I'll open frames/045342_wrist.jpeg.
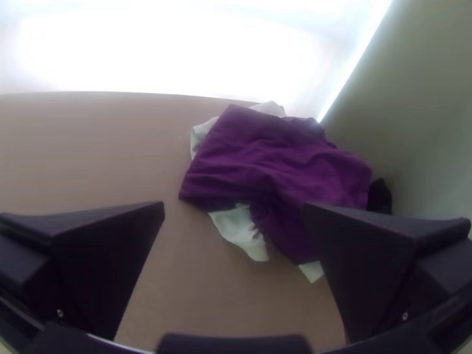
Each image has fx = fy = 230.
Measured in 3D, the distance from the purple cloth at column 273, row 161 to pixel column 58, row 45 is 29 in.
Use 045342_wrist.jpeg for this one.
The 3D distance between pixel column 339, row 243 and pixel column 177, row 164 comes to 13 in.
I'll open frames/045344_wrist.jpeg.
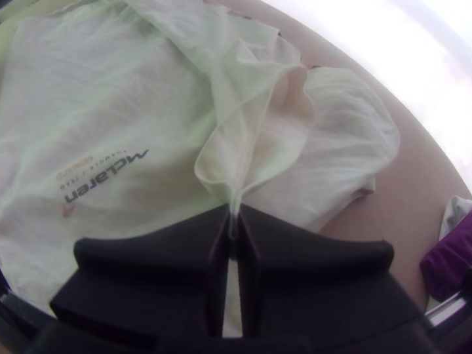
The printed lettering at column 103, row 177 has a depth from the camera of 6 in.
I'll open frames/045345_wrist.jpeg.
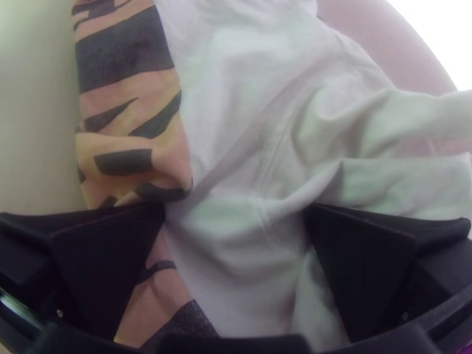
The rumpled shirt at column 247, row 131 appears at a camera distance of 4 in.
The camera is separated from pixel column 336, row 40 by 4 in.
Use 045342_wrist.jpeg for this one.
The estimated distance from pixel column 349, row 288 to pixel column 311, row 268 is 10 in.
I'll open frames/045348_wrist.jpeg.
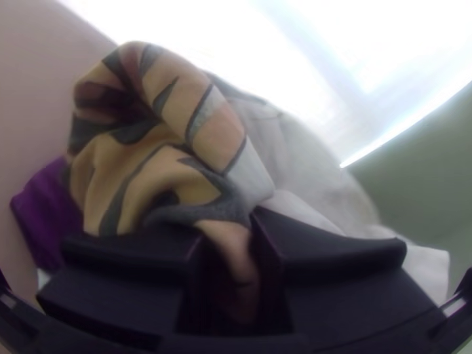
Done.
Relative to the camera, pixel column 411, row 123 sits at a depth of 18 in.
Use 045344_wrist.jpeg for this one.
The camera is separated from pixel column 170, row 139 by 7 in.
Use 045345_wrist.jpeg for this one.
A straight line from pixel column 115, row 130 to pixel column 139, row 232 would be 2 in long.
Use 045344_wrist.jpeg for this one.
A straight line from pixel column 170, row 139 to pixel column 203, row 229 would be 5 in long.
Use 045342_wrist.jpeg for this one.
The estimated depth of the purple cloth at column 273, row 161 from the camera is 13 in.
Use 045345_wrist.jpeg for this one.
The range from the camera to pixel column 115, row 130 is 4 in.
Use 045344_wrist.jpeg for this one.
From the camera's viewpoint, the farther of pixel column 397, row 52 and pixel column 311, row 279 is pixel column 397, row 52.
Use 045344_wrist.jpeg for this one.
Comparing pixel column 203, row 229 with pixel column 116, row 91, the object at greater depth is pixel column 116, row 91.
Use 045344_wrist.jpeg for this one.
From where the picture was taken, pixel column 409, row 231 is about 8 in away.
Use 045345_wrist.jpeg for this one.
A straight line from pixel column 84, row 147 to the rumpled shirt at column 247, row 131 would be 3 in long.
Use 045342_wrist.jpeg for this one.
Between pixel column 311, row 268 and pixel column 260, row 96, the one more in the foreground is pixel column 311, row 268.
